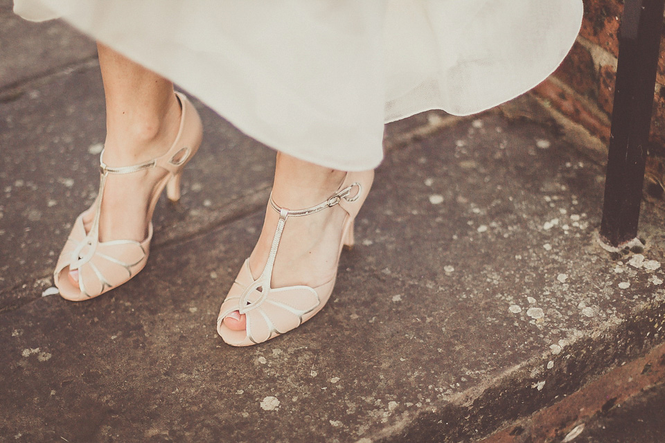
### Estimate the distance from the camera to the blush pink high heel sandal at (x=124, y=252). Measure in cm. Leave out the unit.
86.4

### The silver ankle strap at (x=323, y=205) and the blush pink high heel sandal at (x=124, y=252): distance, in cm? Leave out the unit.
19.4

